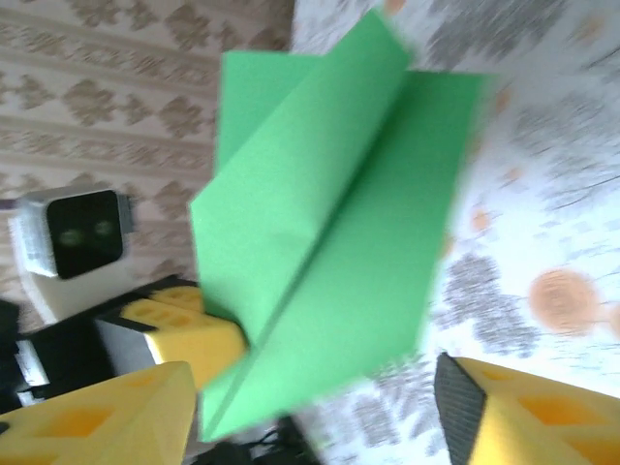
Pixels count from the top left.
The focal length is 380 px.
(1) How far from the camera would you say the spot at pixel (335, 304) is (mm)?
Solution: around 141 mm
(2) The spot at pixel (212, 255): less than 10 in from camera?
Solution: yes
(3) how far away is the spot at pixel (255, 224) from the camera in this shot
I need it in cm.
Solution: around 14.3 cm
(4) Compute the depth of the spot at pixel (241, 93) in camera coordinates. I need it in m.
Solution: around 0.147 m
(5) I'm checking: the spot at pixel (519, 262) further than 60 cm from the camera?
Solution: no
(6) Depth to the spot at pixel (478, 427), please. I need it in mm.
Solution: around 74 mm
